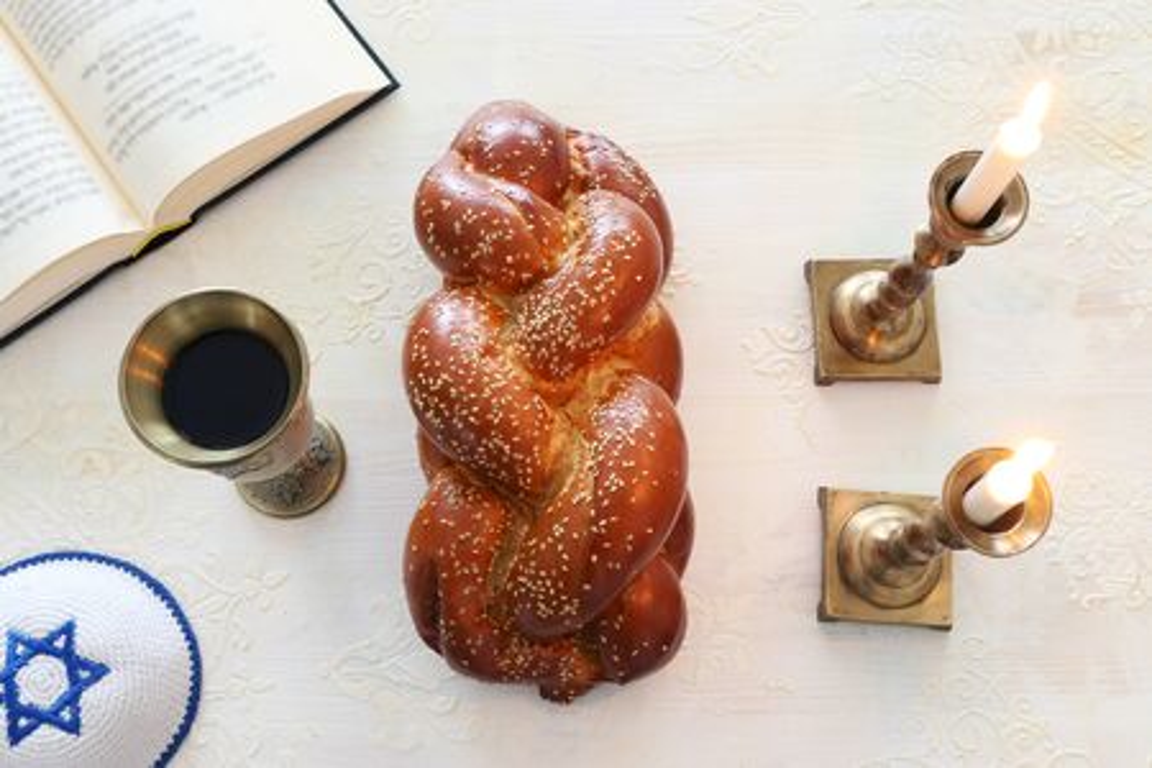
Give the depth of the white candle at (1002,157) relative to the camera. 0.821 m
From this vantage point, how far off is the candlestick base at (856,574)? 0.947 m
Tell me the distance from the camera to the tall candlestick holder at (902,290). 0.932 m
How far away does the gold kiddush cup sit from the point where this was shot? 0.899 m
